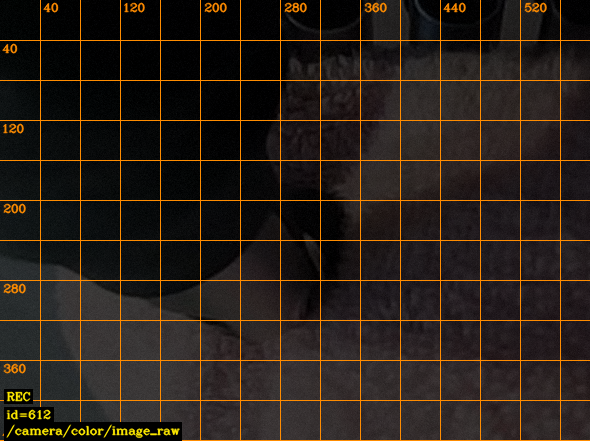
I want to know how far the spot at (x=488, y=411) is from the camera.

0.095 meters.

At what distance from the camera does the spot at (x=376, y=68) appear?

0.111 meters.

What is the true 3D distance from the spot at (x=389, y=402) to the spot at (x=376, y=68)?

0.052 meters.

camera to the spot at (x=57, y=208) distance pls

0.078 meters.

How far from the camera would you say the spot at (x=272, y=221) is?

0.096 meters.

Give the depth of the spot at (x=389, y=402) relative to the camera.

0.095 meters.

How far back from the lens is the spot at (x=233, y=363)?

0.104 meters.

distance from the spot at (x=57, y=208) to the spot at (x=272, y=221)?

0.028 meters.

